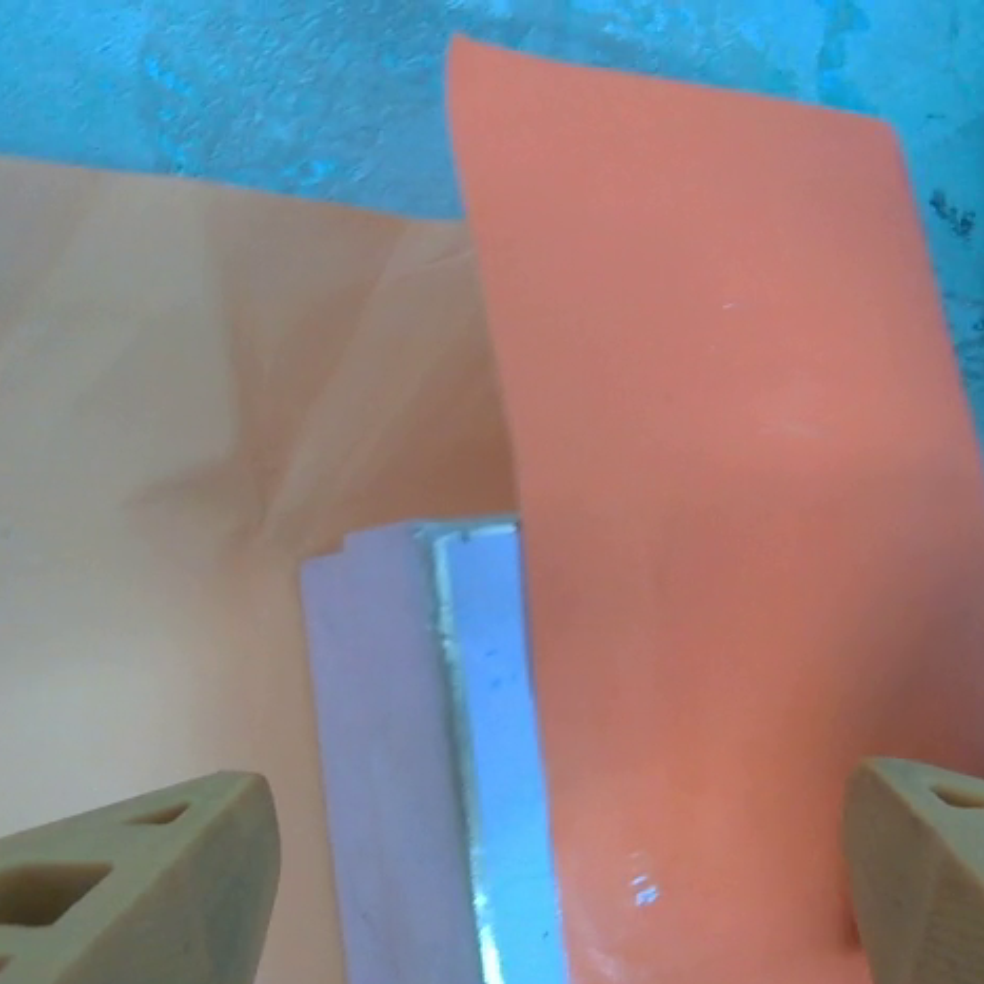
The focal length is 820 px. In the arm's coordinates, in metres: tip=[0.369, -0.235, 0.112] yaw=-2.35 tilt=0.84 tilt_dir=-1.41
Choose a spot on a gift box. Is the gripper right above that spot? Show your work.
Gift box: pixel (409, 738)
Going straight down, the gripper lands at: (446, 772)
Gap right in the picture: about 0.000 m
Gap up in the picture: about 0.004 m
Picture right, in the arm's axes = (cos(yaw), sin(yaw)) = (cos(-2.35), sin(-2.35)) = (-0.703, -0.711)
Picture up, in the arm's axes = (-sin(yaw), cos(yaw)) = (0.711, -0.703)
Move = gap right * picture right + gap up * picture up = 0.000 * (-0.703, -0.711) + 0.004 * (0.711, -0.703) = (0.003, -0.003) m
Target = tip + move = (0.369, -0.235) + (0.003, -0.003) = (0.372, -0.238) m
Distance to move = sqrt(0.003^2 + (-0.003)^2) = 0.004 m
Lined up (within 0.02 m)? 0.004 < 0.02, so yes
